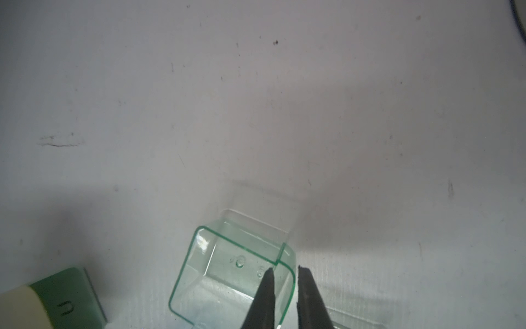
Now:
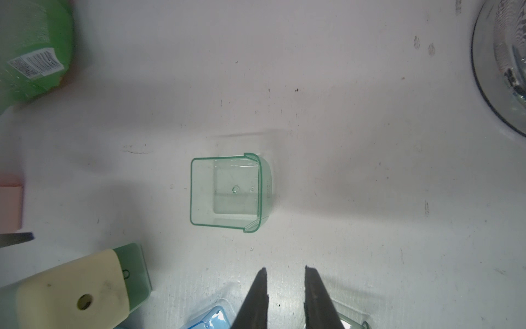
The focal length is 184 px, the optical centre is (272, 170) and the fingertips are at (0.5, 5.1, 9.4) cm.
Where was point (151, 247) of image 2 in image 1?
[99, 269]
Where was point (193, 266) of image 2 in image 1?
[157, 287]
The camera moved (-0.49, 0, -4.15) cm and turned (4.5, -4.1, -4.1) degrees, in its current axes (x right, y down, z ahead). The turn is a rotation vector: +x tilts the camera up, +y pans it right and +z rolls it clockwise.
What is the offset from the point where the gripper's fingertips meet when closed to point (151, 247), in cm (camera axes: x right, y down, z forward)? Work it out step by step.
Match in image 1: (99, 269)
Lens distortion: small
Corrected for the turn = (99, 269) rotated by (-4.5, 4.1, 4.1) degrees = (109, 269)
Shift in x = 109 - 151 = -42 px
Pixels from centre = 109 - 272 = -163 px
Depth = (focal length * move right - pixels from centre * move ahead) / shift = (184 * (-0.49) - (-163) * (-4.15)) / (-42) = (-90.16 - 676.45) / (-42) = -766.61 / (-42) = 18.3 cm
Right of the camera ~ -12.1 cm
Down from the camera ~ 7.1 cm
From the fingertips = (right, down, depth) - fingertips = (-12.1, 7.1, 18.3) - (0.5, 5.1, 9.4) = (-12.6, 2.0, 8.9) cm
Would the fingertips close on that exact spot? no
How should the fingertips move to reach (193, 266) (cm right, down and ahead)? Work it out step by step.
Match in image 1: (157, 287)
Lens distortion: small
Corrected for the turn = (157, 287) rotated by (-4.5, 4.1, 4.1) degrees = (161, 294)
Shift in x = 161 - 193 = -32 px
Pixels from centre = 161 - 272 = -111 px
Depth = (focal length * move right - pixels from centre * move ahead) / shift = (184 * (-0.49) - (-111) * (-4.15)) / (-32) = (-90.16 - 460.65) / (-32) = -550.81 / (-32) = 17.2 cm
Right of the camera ~ -7.5 cm
Down from the camera ~ 8.4 cm
From the fingertips = (right, down, depth) - fingertips = (-7.5, 8.4, 17.2) - (0.5, 5.1, 9.4) = (-8.0, 3.3, 7.8) cm
Would the fingertips close on that exact spot? no
